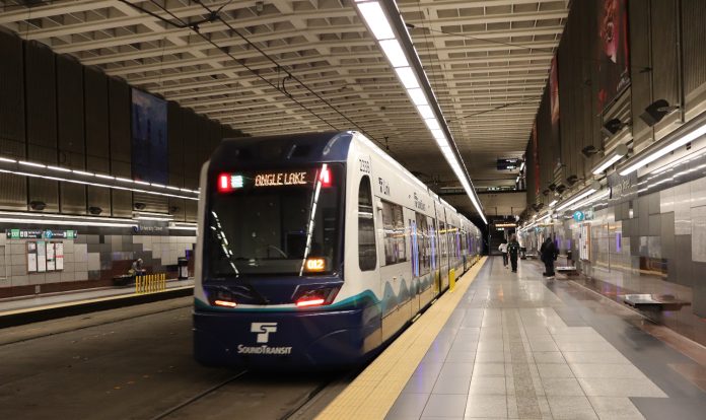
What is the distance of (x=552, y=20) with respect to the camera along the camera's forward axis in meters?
17.5

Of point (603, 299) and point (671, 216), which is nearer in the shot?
point (671, 216)

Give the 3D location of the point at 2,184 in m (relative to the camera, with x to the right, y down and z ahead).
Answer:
(-10.18, -0.75, 17.03)

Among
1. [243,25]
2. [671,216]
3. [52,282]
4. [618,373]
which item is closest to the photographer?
[618,373]

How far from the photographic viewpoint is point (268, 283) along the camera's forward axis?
6434mm

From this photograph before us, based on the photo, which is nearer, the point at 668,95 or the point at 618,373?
the point at 618,373

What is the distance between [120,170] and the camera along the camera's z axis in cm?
2205

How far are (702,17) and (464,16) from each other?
32.7 feet

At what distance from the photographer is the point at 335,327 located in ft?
20.7

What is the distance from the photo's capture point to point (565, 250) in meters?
21.4

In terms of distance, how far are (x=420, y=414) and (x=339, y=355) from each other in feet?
5.70

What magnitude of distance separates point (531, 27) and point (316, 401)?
14.8 m

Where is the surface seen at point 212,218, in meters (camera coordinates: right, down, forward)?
(-1.66, 0.10, 6.92)

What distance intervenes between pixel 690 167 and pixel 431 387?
177 inches

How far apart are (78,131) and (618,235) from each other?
17229 millimetres

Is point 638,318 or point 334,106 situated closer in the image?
point 638,318

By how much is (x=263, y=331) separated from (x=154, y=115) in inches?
765

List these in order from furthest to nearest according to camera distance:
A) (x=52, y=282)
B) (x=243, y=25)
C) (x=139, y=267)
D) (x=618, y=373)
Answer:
(x=139, y=267) → (x=52, y=282) → (x=243, y=25) → (x=618, y=373)

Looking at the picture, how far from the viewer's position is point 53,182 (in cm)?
1925

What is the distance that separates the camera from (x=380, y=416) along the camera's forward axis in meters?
4.62

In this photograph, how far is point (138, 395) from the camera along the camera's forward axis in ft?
21.5

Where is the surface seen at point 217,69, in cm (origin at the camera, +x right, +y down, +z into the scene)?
(-457, -474, 1978)

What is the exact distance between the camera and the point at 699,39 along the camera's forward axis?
6996 mm
